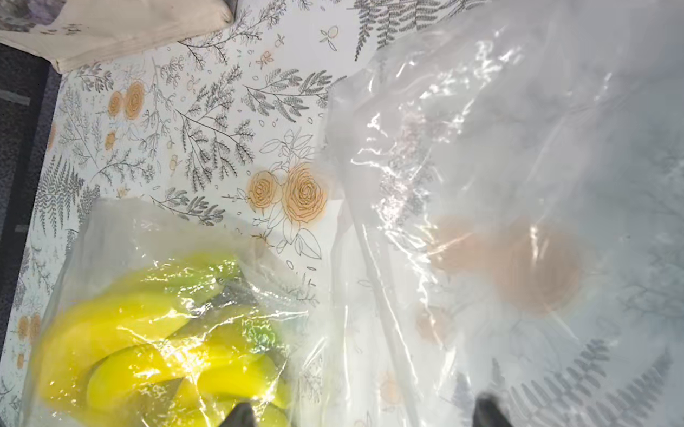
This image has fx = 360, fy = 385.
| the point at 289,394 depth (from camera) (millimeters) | 229 |
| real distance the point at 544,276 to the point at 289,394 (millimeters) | 162 |
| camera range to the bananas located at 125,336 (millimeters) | 210 |
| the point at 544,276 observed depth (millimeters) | 162 |
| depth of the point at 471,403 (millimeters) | 174 |
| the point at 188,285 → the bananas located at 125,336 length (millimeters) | 40 |
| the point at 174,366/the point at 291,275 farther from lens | point at 291,275 |
